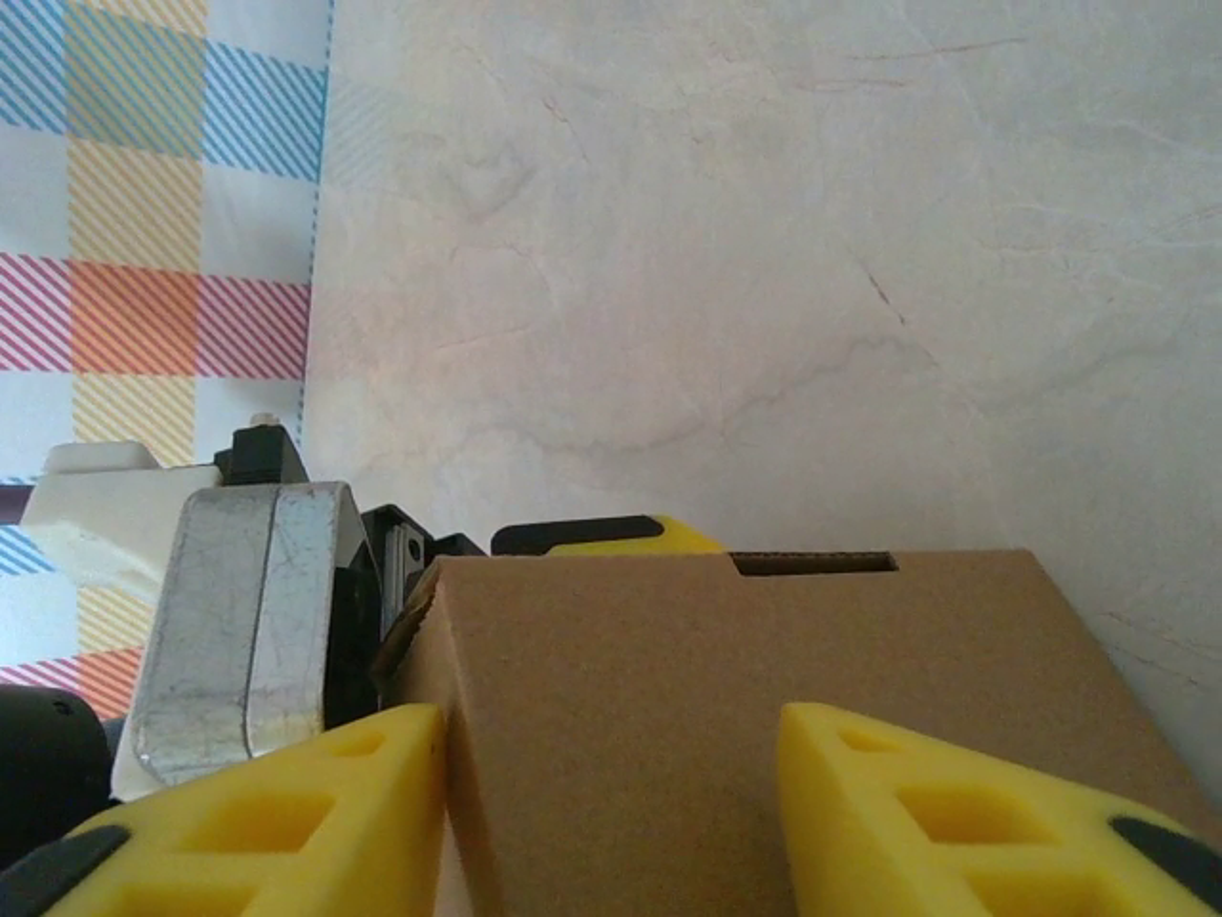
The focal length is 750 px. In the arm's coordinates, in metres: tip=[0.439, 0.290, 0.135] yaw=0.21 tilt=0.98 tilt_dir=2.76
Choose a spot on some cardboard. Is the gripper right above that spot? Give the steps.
Cardboard: pixel (613, 688)
Spot straight below the gripper: (614, 744)
Offset right in the image ≈ -0.005 m
Offset up in the image ≈ 0.005 m
Image right, in the arm's axes = (cos(yaw), sin(yaw)) = (cos(0.21), sin(0.21)) = (0.978, 0.208)
Image up, in the arm's axes = (-sin(yaw), cos(yaw)) = (-0.208, 0.978)
Move = offset right × image right + offset up × image up = -0.005 × (0.978, 0.208) + 0.005 × (-0.208, 0.978) = (-0.006, 0.004) m
Target = tip + move = (0.439, 0.290) + (-0.006, 0.004) = (0.433, 0.294) m
Length of the move = √((-0.006)² + 0.004²) = 0.007 m
Lined up (within 0.02 m)? 0.007 < 0.02, so yes
